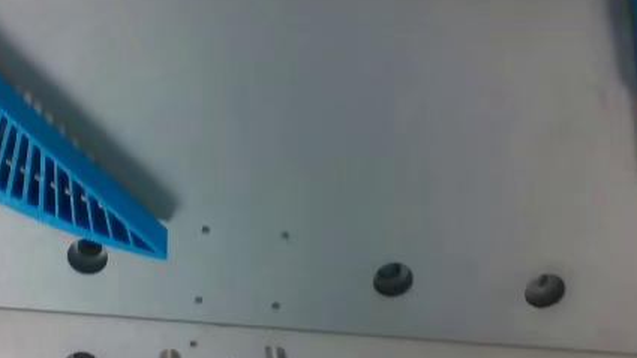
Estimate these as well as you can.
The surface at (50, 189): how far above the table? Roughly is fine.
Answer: 2 centimetres
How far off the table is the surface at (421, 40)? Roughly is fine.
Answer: 0 centimetres
